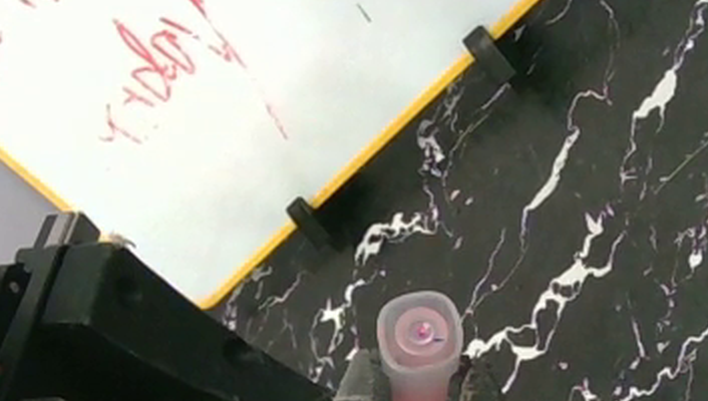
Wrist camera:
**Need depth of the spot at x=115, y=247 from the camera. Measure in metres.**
0.197 m

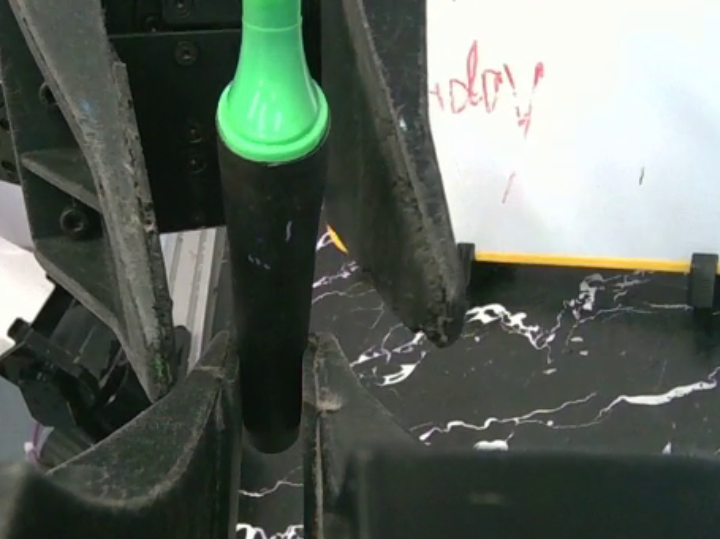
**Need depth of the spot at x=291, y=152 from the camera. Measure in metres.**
0.095 m

